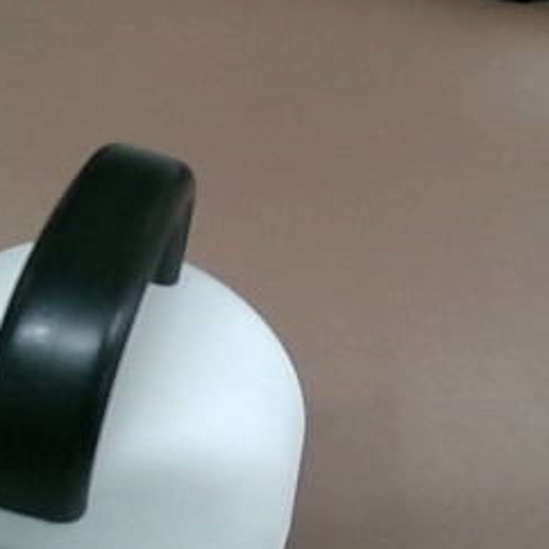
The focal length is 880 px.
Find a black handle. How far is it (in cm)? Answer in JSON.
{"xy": [112, 237], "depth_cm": 12.3}
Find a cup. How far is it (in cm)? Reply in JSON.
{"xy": [82, 500], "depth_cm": 11.9}
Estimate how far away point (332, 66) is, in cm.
55.0
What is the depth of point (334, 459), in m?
0.499
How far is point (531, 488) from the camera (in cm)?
53.8
